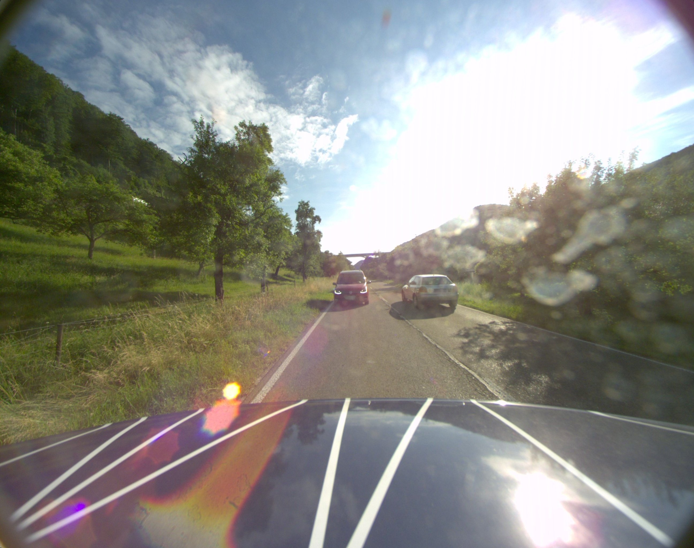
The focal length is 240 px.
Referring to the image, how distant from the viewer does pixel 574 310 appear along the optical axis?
12.3m

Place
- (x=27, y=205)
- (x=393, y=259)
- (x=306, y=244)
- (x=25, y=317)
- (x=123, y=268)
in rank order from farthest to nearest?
(x=393, y=259) → (x=306, y=244) → (x=123, y=268) → (x=27, y=205) → (x=25, y=317)

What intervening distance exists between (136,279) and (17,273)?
4.14 m

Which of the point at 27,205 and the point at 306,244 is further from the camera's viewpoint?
the point at 306,244

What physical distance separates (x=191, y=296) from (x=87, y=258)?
387 inches

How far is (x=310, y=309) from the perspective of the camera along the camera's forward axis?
11.1 metres

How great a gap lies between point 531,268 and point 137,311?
1509cm

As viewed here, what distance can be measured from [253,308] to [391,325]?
5287 millimetres

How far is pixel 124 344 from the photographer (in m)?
5.31

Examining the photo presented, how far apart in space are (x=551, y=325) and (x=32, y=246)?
30.2 meters

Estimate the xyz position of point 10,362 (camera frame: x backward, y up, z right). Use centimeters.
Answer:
(-430, -151, -596)

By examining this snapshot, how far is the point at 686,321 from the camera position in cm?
1260

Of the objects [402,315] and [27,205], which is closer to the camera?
[402,315]

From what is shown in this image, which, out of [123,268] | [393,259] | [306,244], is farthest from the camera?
[393,259]

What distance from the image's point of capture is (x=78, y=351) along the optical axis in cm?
468

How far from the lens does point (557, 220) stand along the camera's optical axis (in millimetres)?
8594

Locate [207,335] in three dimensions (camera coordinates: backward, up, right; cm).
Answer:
(-563, -135, -325)

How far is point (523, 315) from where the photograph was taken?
7.79 metres

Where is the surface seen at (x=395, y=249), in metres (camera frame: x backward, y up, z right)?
(-66.94, 7.49, 12.89)

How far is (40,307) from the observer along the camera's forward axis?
788 cm

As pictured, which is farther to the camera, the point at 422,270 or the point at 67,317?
the point at 422,270

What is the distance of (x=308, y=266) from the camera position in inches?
1103

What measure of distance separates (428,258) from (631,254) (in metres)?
22.5
